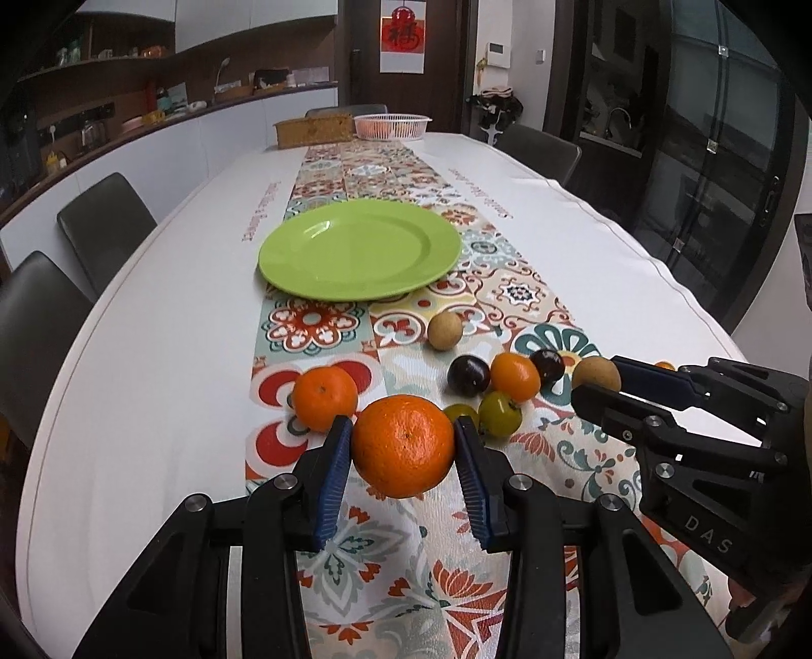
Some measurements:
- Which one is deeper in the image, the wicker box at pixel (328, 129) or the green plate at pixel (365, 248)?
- The wicker box.
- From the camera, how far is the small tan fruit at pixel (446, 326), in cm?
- 22.7 cm.
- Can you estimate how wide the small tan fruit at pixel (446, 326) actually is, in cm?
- 2.6 cm.
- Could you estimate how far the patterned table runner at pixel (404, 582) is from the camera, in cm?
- 12.9 cm.
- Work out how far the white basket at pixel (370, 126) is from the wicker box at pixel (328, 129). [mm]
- 138 mm.
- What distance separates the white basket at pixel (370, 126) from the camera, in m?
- 0.838 m.
